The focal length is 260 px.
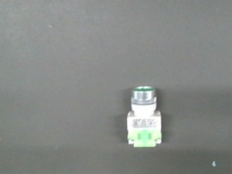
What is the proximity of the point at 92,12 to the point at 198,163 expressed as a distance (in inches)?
8.51

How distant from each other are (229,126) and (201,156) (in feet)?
0.161

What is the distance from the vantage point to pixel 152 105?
284 mm

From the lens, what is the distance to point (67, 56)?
0.307 m

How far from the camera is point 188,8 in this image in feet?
0.935

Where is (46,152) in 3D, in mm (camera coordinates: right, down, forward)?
(-87, 82, 329)

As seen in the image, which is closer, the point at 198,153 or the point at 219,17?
the point at 219,17

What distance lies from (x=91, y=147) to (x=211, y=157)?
14.7cm

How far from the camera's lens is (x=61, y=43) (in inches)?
12.03

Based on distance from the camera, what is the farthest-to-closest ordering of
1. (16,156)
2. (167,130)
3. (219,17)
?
1. (16,156)
2. (167,130)
3. (219,17)

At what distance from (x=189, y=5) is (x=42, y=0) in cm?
16.0

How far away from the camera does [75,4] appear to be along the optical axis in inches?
11.70

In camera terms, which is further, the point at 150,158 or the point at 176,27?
the point at 150,158

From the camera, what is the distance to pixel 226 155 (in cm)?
30.5

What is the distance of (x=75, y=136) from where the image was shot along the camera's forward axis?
12.65 inches

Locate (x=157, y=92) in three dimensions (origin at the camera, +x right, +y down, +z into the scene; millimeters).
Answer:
(49, 7, 303)

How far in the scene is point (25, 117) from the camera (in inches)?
12.76
